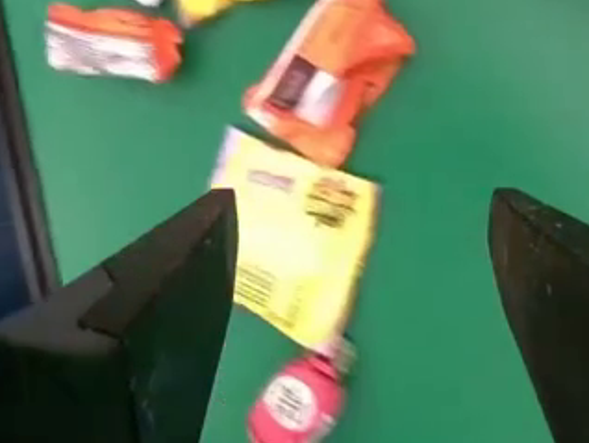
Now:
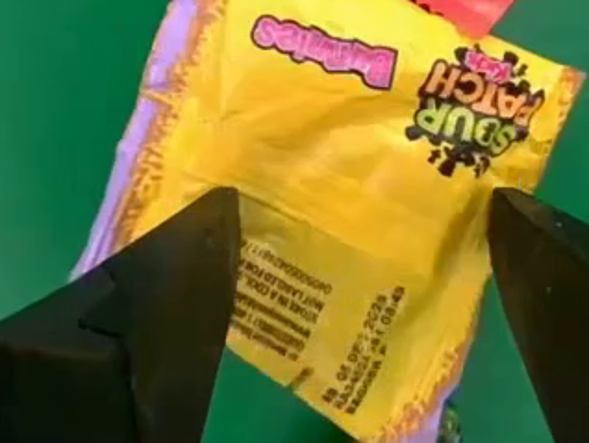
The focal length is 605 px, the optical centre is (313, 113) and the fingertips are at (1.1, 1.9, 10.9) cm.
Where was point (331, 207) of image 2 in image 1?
[275, 244]
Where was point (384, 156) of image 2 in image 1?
[296, 222]
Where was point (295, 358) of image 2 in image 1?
[265, 306]
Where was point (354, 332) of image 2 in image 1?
[288, 297]
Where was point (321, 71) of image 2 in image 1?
[270, 188]
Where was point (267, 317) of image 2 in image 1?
[250, 290]
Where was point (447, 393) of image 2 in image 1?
[338, 328]
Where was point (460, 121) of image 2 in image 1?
[325, 207]
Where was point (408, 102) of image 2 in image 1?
[303, 199]
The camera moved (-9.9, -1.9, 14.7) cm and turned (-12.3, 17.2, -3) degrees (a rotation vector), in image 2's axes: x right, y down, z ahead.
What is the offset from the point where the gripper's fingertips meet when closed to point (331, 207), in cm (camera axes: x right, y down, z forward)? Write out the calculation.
In image 1: (275, 244)
Lens distortion: small
Without the rotation = (275, 244) rotated by (12.3, -17.2, 3) degrees = (82, 108)
Disparity in x = 82 − 331 = -249 px
Pixels from centre = 82 − 313 = -231 px
Depth = (focal length × move right − pixels from centre × move ahead) / disparity = (605 × (-9.9) − (-231) × 14.7) / (-249) = (-5989.5 − (-3395.7)) / (-249) = -2593.8 / (-249) = 10.4 cm
Right of the camera = (x − centre x) × depth / focal length = (331 − 313) × 10.4 / 605 = 0.3 cm
Down from the camera = (y − centre y) × depth / focal length = (207 − 113) × 10.4 / 605 = 1.6 cm
From the fingertips = (right, down, depth) − fingertips = (0.3, 1.6, 10.4) − (1.1, 1.9, 10.9) = (-0.8, -0.3, -0.5) cm
Between the fingers? yes
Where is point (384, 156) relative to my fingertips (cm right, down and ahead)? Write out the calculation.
In image 1: (296, 222)
Lens distortion: small
Without the rotation = (296, 222) rotated by (12.3, -17.2, 3) degrees = (105, 86)
Disparity in x = 105 − 384 = -279 px
Pixels from centre = 105 − 313 = -208 px
Depth = (focal length × move right − pixels from centre × move ahead) / disparity = (605 × (-9.9) − (-208) × 14.7) / (-279) = (-5989.5 − (-3057.6)) / (-279) = -2931.9 / (-279) = 10.5 cm
Right of the camera = (x − centre x) × depth / focal length = (384 − 313) × 10.5 / 605 = 1.2 cm
Down from the camera = (y − centre y) × depth / focal length = (156 − 113) × 10.5 / 605 = 0.7 cm
From the fingertips = (right, down, depth) − fingertips = (1.2, 0.7, 10.5) − (1.1, 1.9, 10.9) = (0.1, -1.2, -0.4) cm
Between the fingers? maybe
